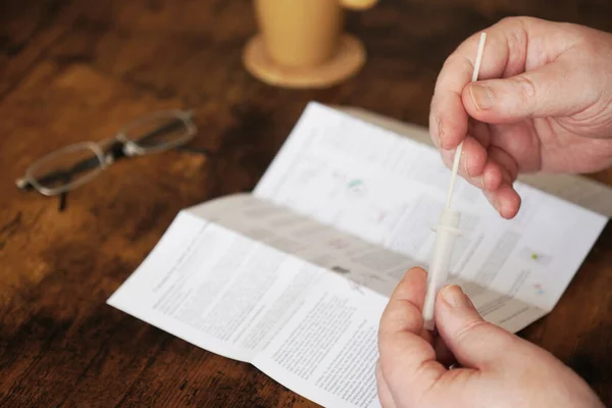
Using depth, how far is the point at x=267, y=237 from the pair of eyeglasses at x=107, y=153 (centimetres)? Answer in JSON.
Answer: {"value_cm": 14.9}
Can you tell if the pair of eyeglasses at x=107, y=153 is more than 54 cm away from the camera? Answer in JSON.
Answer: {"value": true}
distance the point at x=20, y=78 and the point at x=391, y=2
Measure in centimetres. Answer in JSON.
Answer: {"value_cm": 31.2}
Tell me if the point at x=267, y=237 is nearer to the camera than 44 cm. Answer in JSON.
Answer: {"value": false}
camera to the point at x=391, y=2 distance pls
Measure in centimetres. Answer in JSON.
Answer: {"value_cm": 97.6}
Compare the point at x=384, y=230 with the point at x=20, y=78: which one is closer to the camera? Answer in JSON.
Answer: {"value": "point at x=384, y=230"}
